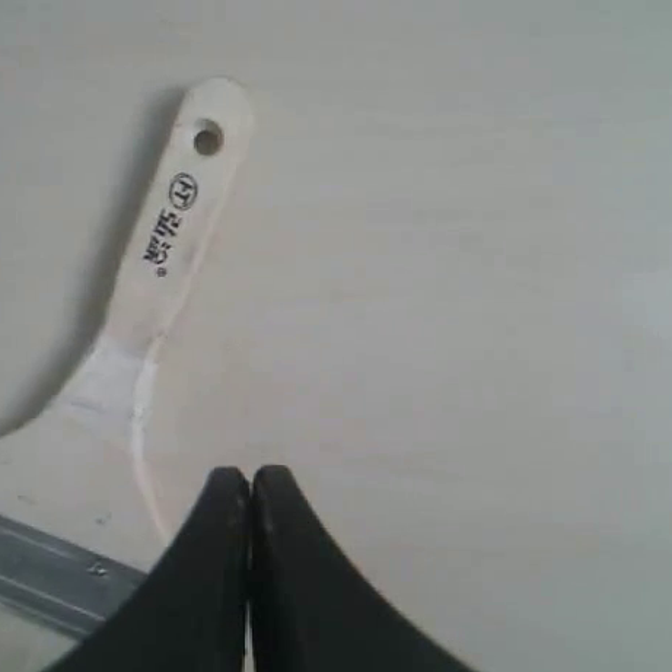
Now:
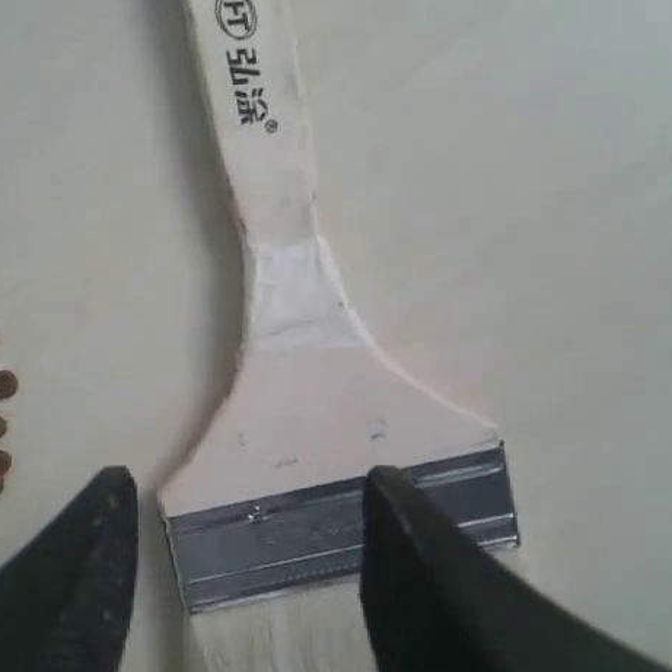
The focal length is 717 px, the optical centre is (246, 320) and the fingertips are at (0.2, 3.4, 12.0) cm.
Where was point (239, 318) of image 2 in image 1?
[66, 381]
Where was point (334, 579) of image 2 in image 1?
[10, 610]
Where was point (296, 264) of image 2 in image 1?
[121, 370]
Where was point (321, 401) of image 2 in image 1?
[77, 473]
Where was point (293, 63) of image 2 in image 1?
[199, 245]
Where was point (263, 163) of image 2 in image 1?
[141, 291]
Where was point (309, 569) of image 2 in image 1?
out of view
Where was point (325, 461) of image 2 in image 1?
[53, 515]
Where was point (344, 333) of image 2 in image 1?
[123, 436]
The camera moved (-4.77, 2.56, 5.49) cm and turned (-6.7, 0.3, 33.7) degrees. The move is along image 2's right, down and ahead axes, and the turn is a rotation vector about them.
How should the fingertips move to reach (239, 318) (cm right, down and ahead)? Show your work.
Same point in image 1: (66, 381)
Lens distortion: small
Corrected for the turn = (66, 381) rotated by (6.7, -0.3, -33.7) degrees = (104, 391)
Shift in x = 104 − 239 = -135 px
Pixels from centre = 104 − 246 = -142 px
Depth = (focal length × move right − pixels from centre × move ahead) / shift = (717 × (-4.77) − (-142) × 5.49) / (-135) = (-3420.09 − (-779.58)) / (-135) = -2640.51 / (-135) = 19.6 cm
Right of the camera = (x − centre x) × depth / focal length = (239 − 246) × 19.6 / 717 = -0.2 cm
Down from the camera = (y − centre y) × depth / focal length = (318 − 320) × 19.6 / 717 = -0.1 cm
From the fingertips = (right, down, depth) − fingertips = (-0.2, -0.1, 19.6) − (0.2, 3.4, 12.0) = (-0.4, -3.5, 7.6) cm
Is that point where the fingertips would close? no
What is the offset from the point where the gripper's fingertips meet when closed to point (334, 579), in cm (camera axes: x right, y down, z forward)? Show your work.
Same point in image 1: (10, 610)
Lens distortion: small
Corrected for the turn = (10, 610) rotated by (6.7, -0.3, -33.7) degrees = (185, 599)
Shift in x = 185 − 334 = -149 px
Pixels from centre = 185 − 246 = -61 px
Depth = (focal length × move right − pixels from centre × move ahead) / shift = (717 × (-4.77) − (-61) × 5.49) / (-149) = (-3420.09 − (-334.89)) / (-149) = -3085.2 / (-149) = 20.7 cm
Right of the camera = (x − centre x) × depth / focal length = (334 − 246) × 20.7 / 717 = 2.5 cm
Down from the camera = (y − centre y) × depth / focal length = (579 − 320) × 20.7 / 717 = 7.5 cm
From the fingertips = (right, down, depth) − fingertips = (2.5, 7.5, 20.7) − (0.2, 3.4, 12.0) = (2.3, 4.1, 8.7) cm
Is that point where the fingertips would close? no
